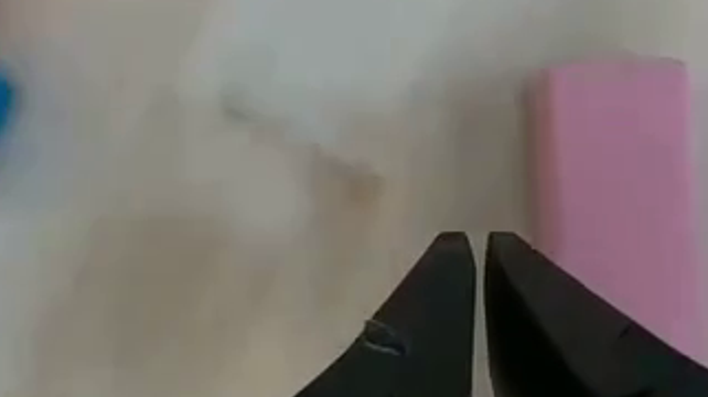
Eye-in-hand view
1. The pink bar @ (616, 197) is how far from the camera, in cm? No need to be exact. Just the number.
12
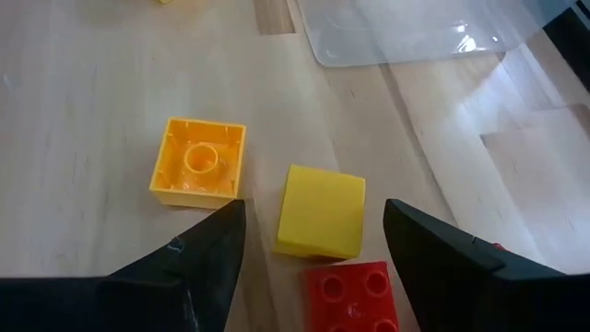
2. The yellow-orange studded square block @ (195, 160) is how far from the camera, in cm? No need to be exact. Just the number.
12
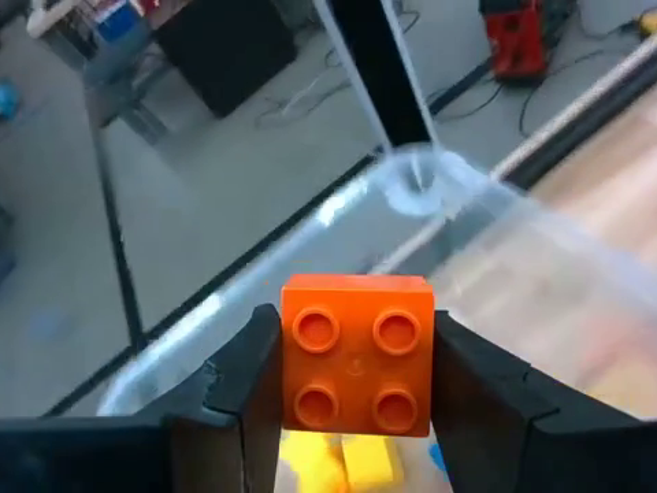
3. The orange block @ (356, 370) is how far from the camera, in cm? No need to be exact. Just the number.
9
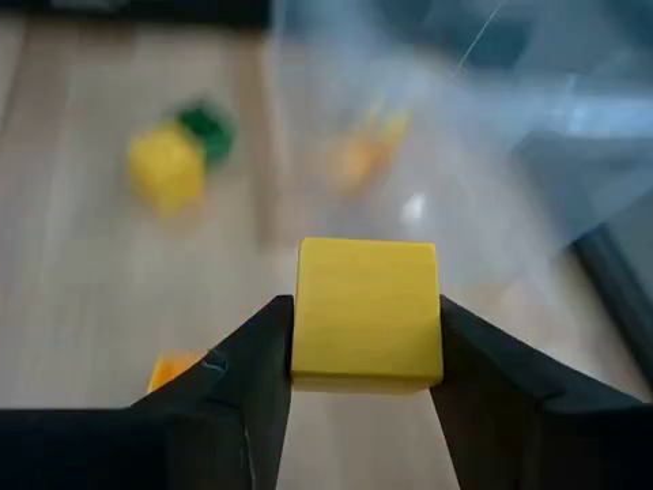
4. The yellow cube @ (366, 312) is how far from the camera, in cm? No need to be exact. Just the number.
9
